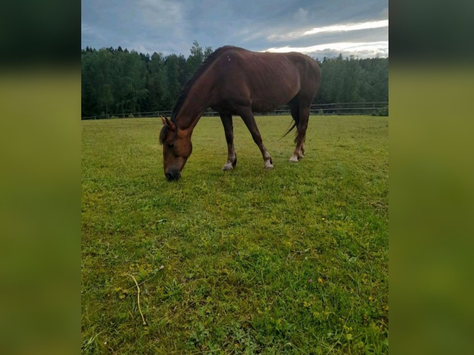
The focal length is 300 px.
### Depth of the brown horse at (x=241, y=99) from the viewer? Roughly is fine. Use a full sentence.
The camera sees the brown horse at (x=241, y=99) at a depth of 3.71 metres.

